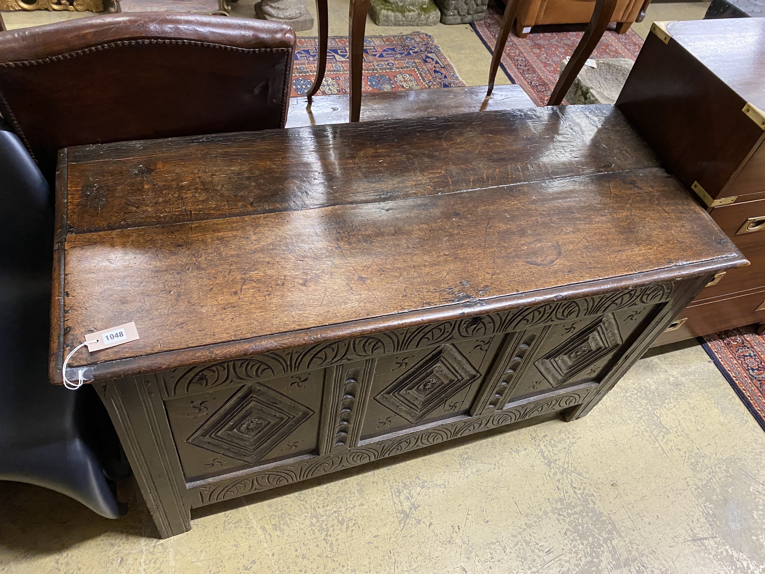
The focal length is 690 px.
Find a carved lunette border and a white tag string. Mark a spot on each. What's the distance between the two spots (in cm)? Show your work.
Carved lunette border: at (399, 339), depth ≈ 123.2 cm
White tag string: at (79, 372), depth ≈ 103.4 cm
Difference across the image ≈ 48.5 cm
Depth difference = 123.2 − 103.4 = 19.8 cm
Distance = √(difference across the image² + depth difference²) = √(48.5² + 19.8²) = 52.4 cm
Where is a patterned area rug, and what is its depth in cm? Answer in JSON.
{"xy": [378, 64], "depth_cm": 289.1}
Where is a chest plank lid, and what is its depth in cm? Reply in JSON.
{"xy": [356, 230], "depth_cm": 128.8}
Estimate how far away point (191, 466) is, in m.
1.39
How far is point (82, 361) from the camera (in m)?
1.04
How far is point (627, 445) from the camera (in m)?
1.84
